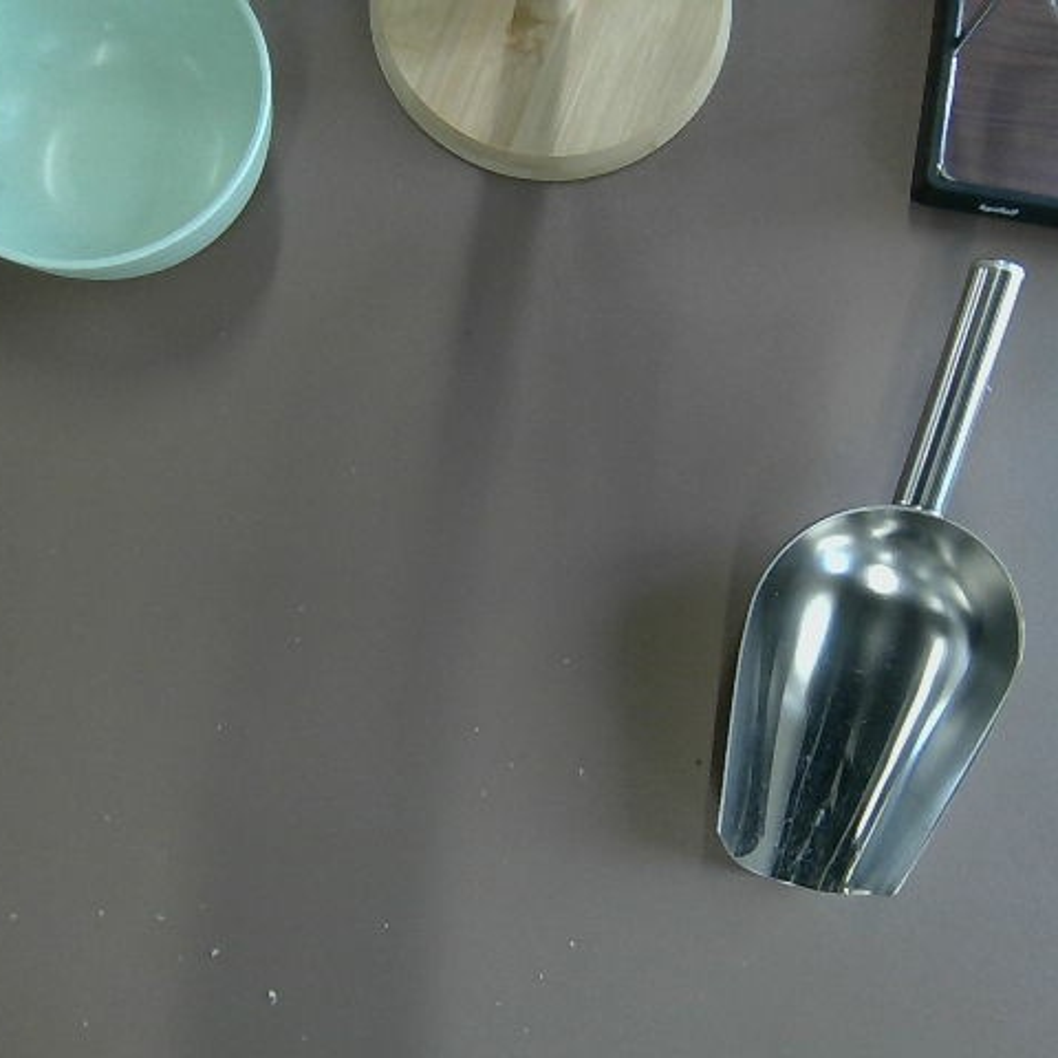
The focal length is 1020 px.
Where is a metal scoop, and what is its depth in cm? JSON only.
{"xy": [880, 640], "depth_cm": 37.9}
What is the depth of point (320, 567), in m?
0.401
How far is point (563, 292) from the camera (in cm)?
41.6
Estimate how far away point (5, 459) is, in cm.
40.4
